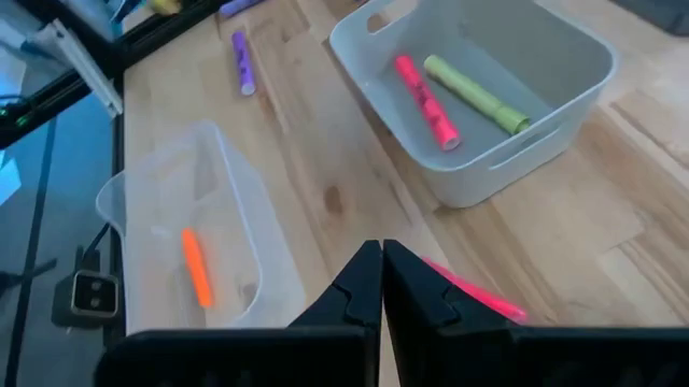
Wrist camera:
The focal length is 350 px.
The depth of the point at <9, 272> is 1894 millimeters.
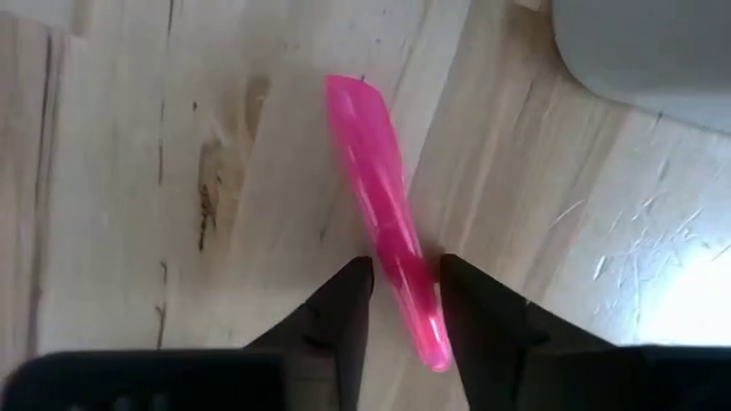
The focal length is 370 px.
The depth of the pink marker at <383, 184> is 82 millimeters.
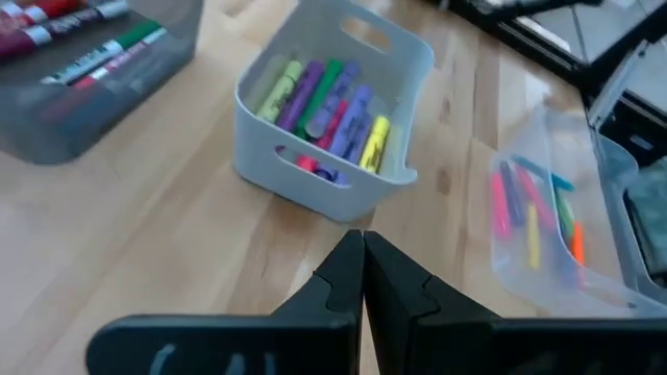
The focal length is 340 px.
The depth of the light grey bin at <334, 104> is 309 millimeters.
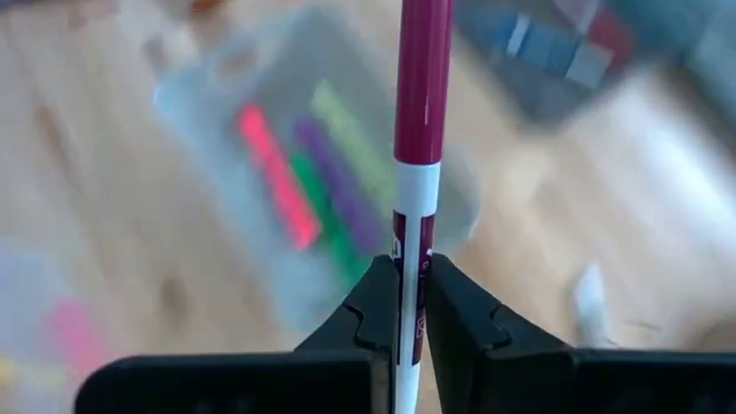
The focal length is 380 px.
The depth of the magenta cap at <419, 133> is 85 millimeters.
